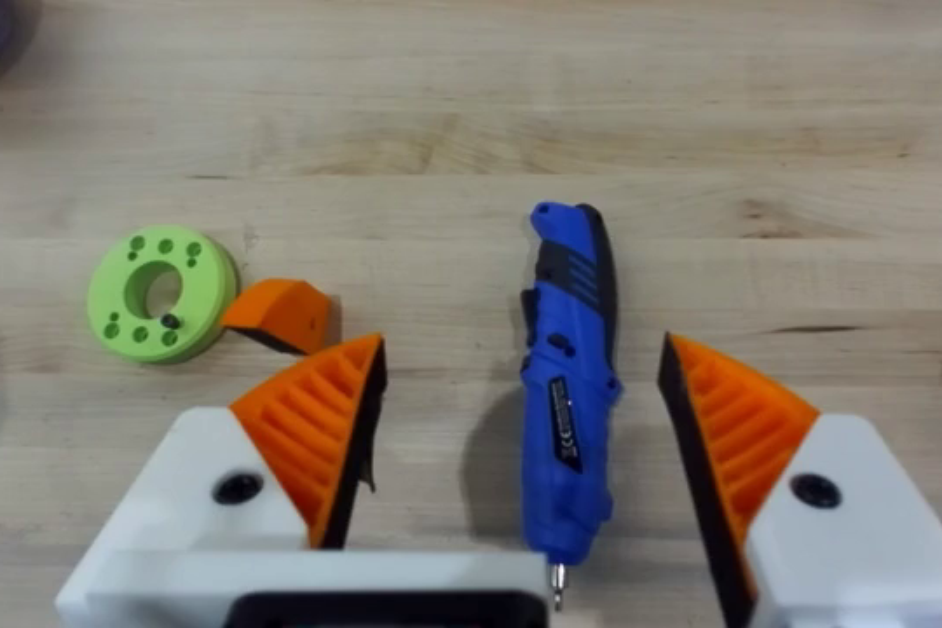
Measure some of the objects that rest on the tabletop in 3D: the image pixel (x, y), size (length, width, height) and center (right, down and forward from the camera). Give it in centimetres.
blue electric screwdriver: [571, 382]; [20.3, 4.9, 7.9]; [5.4, 3.8, 34.2] cm
orange plastic part: [281, 314]; [3.9, 3.2, 7.7]; [-10.2, 0.1, 37.1] cm

